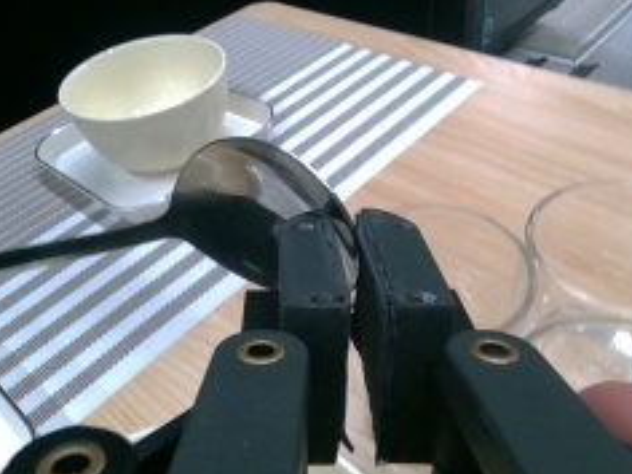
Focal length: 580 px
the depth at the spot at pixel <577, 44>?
approximately 182.5 centimeters
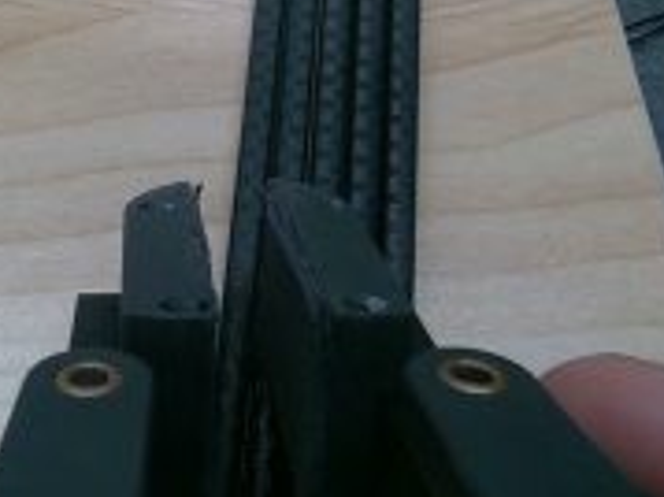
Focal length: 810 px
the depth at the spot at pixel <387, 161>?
approximately 13.1 centimeters
